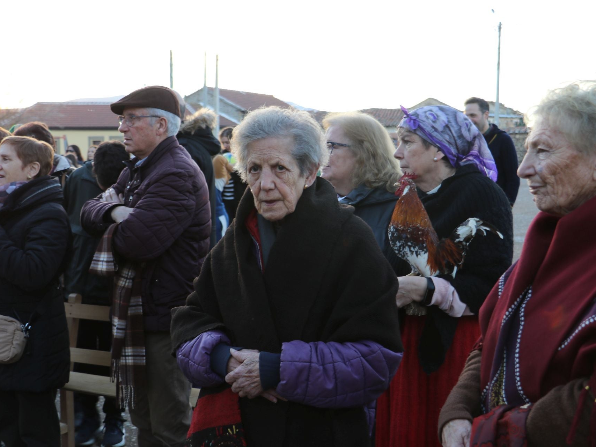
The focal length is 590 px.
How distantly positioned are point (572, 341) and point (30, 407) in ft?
9.91

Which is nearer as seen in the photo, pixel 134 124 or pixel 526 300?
pixel 526 300

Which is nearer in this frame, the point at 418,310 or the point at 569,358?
the point at 569,358

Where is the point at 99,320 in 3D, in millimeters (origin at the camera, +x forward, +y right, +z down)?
(3935, -1310, 639)

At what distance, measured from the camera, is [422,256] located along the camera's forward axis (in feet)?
8.76

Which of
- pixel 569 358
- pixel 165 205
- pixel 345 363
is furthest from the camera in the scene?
pixel 165 205

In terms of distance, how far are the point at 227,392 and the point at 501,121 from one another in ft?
141

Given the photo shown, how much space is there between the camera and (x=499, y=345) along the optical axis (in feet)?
6.19

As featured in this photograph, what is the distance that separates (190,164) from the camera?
3590mm

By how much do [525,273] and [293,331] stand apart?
0.80 m

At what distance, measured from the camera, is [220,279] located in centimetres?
224

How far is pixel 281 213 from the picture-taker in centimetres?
222

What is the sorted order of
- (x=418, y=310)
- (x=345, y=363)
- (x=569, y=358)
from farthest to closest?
(x=418, y=310) → (x=345, y=363) → (x=569, y=358)

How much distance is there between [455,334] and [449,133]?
936 mm

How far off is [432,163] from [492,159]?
294 millimetres

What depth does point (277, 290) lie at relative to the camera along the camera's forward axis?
2114 mm

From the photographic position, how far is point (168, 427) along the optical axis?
345cm

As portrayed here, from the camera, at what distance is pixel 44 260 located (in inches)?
132

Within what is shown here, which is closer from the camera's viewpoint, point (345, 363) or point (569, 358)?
point (569, 358)

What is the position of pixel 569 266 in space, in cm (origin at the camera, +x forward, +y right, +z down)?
(176, 81, 13)

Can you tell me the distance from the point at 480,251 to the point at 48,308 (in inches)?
97.3

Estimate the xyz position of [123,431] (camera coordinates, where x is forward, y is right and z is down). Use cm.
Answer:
(442, -129, 154)

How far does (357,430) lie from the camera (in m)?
2.12
